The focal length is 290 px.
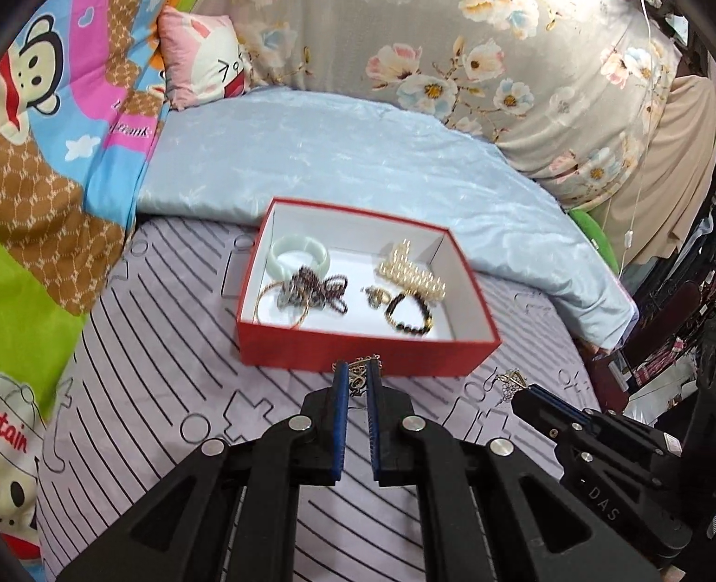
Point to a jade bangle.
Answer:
[299,255]

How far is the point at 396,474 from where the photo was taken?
0.065m

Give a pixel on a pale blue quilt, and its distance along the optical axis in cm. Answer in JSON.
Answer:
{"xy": [357, 150], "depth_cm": 55.7}

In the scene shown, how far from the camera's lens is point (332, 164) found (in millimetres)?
469

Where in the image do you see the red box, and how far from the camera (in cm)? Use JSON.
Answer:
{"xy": [418, 358], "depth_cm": 23.7}

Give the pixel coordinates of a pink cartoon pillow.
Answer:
(203, 53)

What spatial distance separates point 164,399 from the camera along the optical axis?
0.599 ft

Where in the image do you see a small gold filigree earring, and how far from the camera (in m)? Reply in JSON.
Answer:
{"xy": [358, 381], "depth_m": 0.129}

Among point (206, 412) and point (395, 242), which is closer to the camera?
point (206, 412)

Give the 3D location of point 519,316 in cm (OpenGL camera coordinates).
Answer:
(24.0, -3.8, -37.6)

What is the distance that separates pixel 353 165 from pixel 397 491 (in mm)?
498

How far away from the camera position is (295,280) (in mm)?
280

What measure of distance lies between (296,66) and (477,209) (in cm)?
81.9

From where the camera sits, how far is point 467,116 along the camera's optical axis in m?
0.913

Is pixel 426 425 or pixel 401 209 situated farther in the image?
pixel 401 209

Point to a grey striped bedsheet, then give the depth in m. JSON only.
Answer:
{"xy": [171, 387], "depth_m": 0.192}

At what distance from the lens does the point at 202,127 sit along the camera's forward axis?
18.82 inches

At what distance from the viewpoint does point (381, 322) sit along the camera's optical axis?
306 mm

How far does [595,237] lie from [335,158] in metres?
1.008

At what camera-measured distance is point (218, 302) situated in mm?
263

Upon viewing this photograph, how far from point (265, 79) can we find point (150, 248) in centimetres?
89.7

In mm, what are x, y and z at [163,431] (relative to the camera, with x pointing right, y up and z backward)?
(-152, -110, -165)

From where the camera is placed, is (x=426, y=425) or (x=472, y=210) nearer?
(x=426, y=425)
